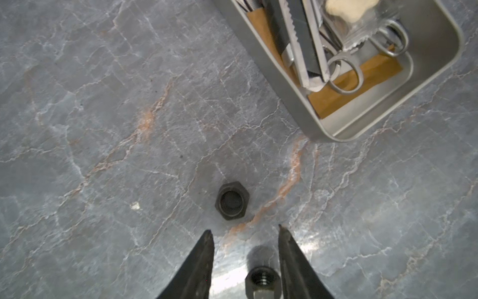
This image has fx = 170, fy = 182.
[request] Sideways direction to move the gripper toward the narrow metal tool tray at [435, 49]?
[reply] right
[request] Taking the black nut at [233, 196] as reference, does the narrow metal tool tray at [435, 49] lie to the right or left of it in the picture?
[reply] right
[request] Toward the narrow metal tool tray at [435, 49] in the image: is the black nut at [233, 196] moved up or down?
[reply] up
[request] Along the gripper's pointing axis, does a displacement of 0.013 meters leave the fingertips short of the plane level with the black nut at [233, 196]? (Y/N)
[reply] Y
